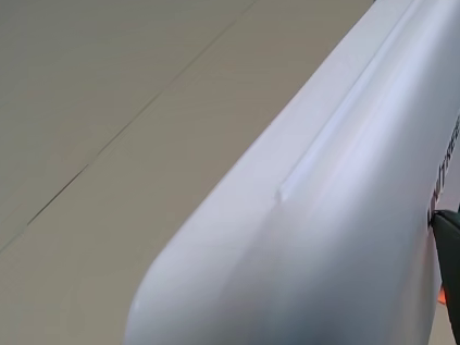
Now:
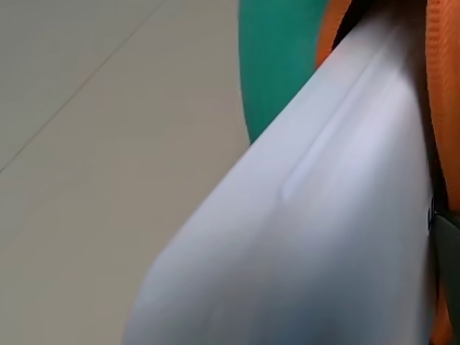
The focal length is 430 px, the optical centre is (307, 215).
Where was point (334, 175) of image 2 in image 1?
moved
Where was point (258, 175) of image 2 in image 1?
moved
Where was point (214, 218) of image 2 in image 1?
moved
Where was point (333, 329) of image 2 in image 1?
on the gripper
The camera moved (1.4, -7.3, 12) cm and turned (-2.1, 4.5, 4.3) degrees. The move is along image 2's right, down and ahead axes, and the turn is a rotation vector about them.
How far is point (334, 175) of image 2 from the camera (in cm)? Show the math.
In image 1: it moved, so can't triangulate
Estimated depth ≈ 8.6 cm
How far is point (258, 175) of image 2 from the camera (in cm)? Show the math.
In image 1: it moved, so can't triangulate
Estimated depth ≈ 8.5 cm
